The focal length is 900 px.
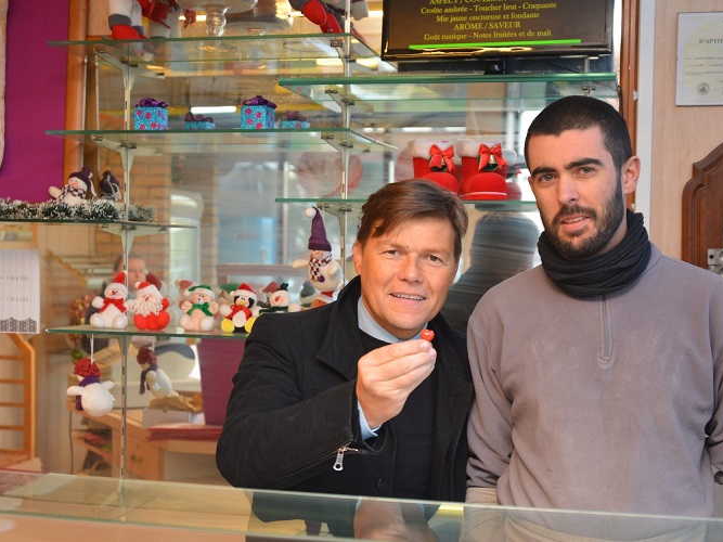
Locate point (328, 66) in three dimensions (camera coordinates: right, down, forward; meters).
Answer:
(-0.12, -0.77, 3.40)

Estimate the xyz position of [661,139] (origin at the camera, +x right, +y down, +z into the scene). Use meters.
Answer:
(1.04, -0.46, 3.13)

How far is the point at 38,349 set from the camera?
148 inches

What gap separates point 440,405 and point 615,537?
81 centimetres

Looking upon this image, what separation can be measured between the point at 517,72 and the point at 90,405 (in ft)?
6.44

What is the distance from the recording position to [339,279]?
3.16 meters

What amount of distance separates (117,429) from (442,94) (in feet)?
6.10

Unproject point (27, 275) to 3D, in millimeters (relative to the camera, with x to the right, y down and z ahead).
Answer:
(-1370, 20, 3710)

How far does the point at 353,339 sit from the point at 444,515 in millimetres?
802

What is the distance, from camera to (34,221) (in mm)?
3397

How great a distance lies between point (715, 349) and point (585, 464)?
12.9 inches

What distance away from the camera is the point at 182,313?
3504 mm

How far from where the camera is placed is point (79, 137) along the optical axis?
3692 millimetres

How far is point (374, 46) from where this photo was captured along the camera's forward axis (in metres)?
3.33

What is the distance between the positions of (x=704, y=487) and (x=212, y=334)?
75.0 inches

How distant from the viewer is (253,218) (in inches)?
142

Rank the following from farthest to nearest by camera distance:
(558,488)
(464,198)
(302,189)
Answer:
(302,189) → (464,198) → (558,488)

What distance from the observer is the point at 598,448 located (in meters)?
1.67

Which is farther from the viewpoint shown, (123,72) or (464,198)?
(123,72)

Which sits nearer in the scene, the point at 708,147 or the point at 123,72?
the point at 708,147

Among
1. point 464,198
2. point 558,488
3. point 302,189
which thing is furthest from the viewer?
point 302,189

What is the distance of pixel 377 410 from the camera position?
1477 mm
